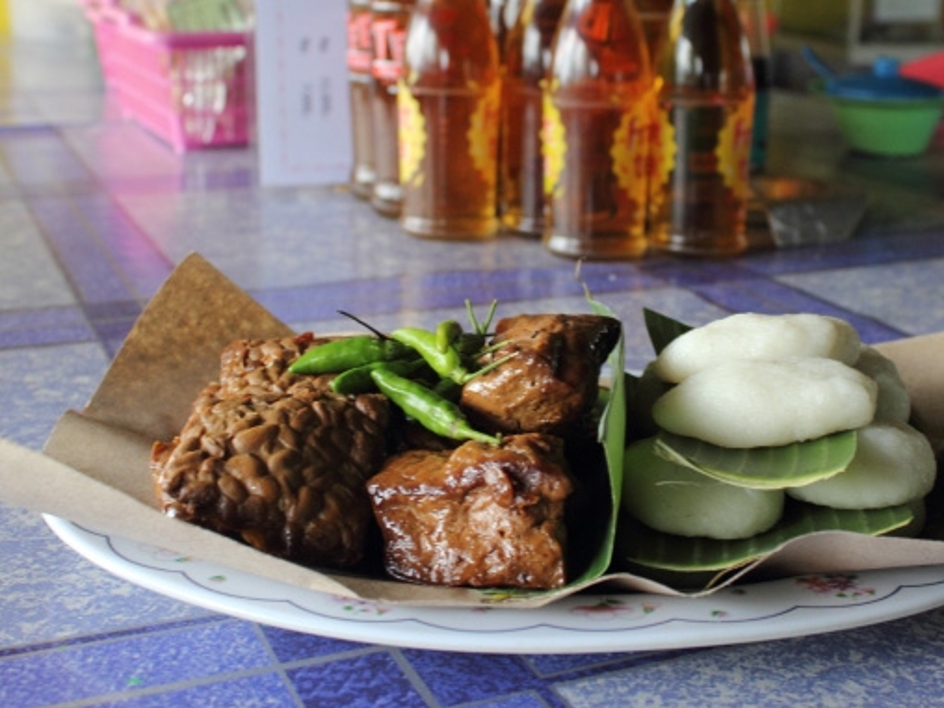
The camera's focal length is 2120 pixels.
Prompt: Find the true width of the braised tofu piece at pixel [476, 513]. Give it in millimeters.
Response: I'd put it at 48 mm.

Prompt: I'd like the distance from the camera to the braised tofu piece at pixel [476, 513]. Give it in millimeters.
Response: 551 mm, roughly.

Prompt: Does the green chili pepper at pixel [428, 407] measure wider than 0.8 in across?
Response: No

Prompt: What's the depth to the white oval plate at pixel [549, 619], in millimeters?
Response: About 521 mm from the camera.

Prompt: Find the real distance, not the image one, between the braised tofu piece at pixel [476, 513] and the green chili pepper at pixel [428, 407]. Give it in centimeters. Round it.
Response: I get 5 cm.

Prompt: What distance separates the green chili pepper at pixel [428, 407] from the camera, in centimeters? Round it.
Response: Approximately 59 cm.

